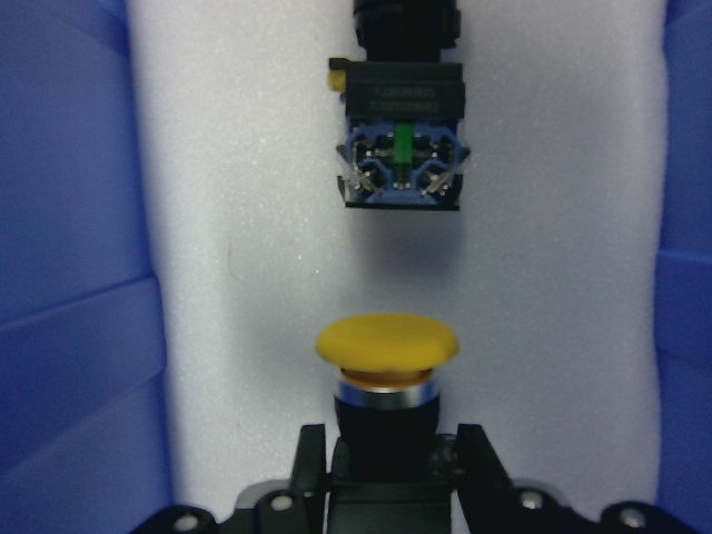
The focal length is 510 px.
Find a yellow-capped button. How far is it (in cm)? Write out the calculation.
Position in the image: (376, 342)
Endpoints: (317, 343), (457, 343)
Size in pixels = 457 − 317 = 140 px
Physical size ≈ 4.2 cm
Distance = focal length × physical size ÷ size in pixels = 510 × 4.2 ÷ 140 = 15.3 cm
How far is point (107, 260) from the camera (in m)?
0.17
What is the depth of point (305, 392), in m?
0.19
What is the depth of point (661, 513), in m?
0.11
